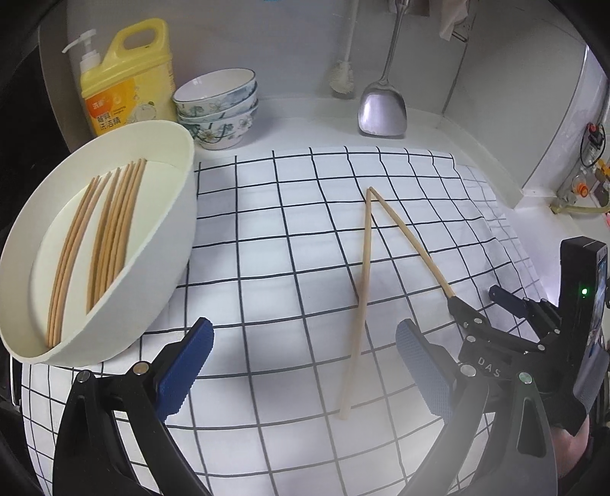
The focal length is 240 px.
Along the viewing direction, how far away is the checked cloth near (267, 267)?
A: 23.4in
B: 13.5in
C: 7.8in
C
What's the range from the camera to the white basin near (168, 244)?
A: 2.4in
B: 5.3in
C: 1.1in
B
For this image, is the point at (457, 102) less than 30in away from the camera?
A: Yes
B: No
A
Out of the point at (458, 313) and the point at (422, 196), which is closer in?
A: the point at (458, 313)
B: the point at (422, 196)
A
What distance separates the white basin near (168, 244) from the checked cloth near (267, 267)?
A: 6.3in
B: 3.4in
B
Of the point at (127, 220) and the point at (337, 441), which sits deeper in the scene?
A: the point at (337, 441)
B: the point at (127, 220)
B
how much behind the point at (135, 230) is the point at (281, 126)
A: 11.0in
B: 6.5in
B
